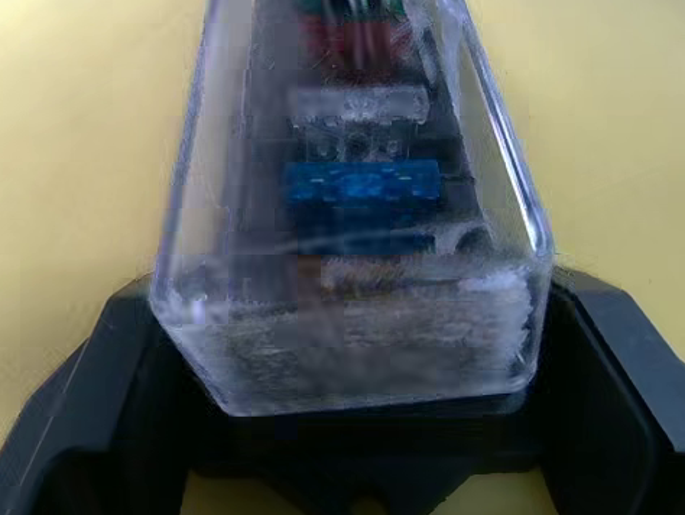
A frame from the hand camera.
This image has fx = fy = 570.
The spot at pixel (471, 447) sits 3.0 inches from the camera.
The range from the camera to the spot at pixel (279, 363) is 2.6 inches.
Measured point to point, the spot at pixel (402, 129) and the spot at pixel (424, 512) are 2.0 inches apart.
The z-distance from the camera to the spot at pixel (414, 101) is 3.2 inches.
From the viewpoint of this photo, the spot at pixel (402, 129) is 3.2 inches away.
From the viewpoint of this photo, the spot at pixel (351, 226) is 2.7 inches away.
